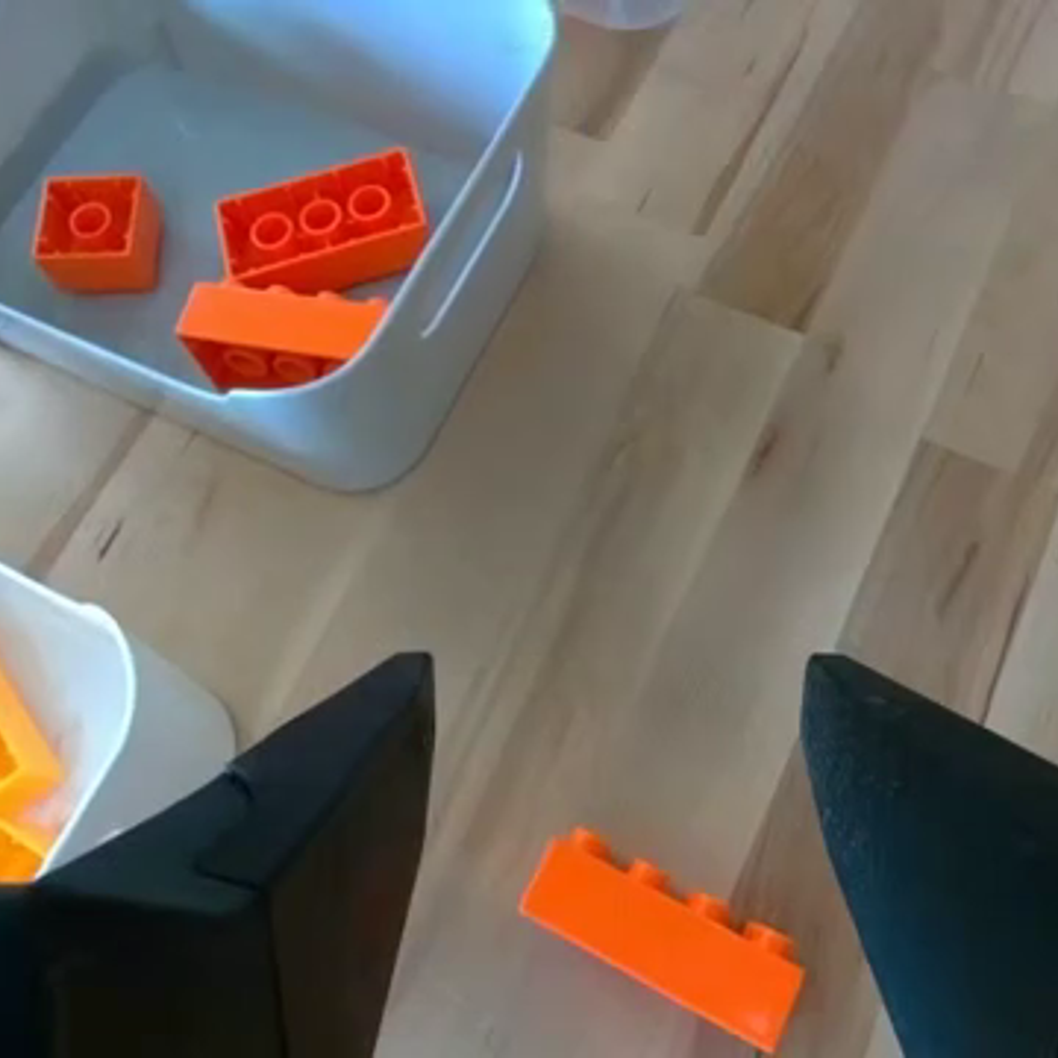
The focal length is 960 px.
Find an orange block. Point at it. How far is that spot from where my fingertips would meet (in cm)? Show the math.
Where the fingertips would meet: at (636, 705), depth ≈ 11.0 cm
Orange block: at (609, 906), depth ≈ 22.1 cm
Ahead = object depth − fingertip depth = 22.1 − 11.0 = 11.1 cm
Right of the fingertips ≈ 0.4 cm
Down from the fingertips ≈ 6.7 cm
Straight-line distance = √(ahead² + right² + down²) = √(11.1² + 0.4² + 6.7²) = 13.0 cm
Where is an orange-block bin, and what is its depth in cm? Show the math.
Position in the image: (321, 233)
Opposite edges: (227, 260), (422, 204)
Apparent span = √((422 − 227)² + (260 − 204)²) = 203 px
True span ≈ 6.5 cm
Depth = focal length × true span / apparent span = 960 × 6.5 / 203 = 30.7 cm
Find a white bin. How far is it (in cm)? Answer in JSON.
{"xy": [218, 98], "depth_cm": 34.3}
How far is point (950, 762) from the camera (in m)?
0.079
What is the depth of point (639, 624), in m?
0.273
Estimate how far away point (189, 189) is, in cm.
33.1
